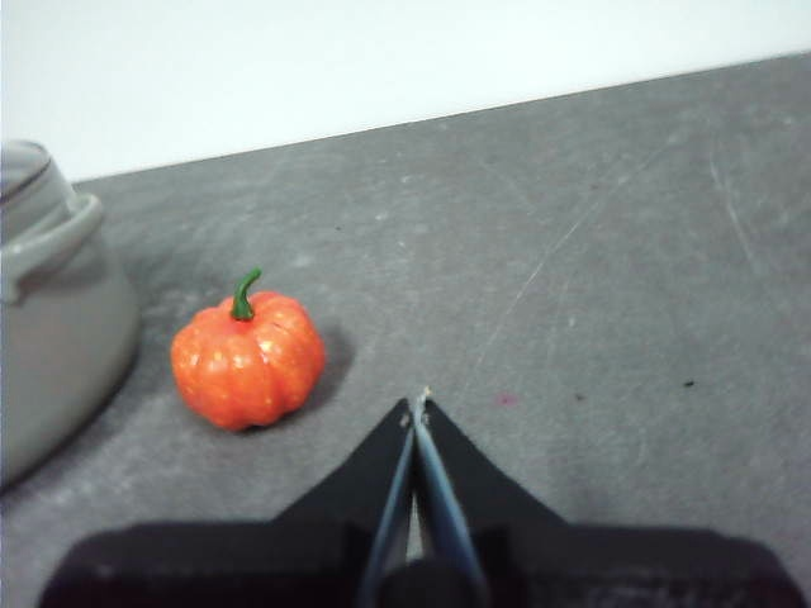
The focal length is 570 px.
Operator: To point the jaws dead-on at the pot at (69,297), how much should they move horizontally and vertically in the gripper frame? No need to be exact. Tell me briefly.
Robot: Go 19 centimeters to the left and 4 centimeters down.
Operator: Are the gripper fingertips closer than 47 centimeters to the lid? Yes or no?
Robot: yes
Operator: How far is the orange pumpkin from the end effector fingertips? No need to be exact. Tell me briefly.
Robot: 18 centimeters from the fingertips.
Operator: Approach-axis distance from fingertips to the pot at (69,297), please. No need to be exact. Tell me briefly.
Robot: That'd be 18 centimeters.
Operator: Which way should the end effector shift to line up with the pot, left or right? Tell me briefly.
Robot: That's left.
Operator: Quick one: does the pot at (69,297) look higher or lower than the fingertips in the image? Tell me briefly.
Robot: In the image, the pot at (69,297) appears higher than the fingertips.
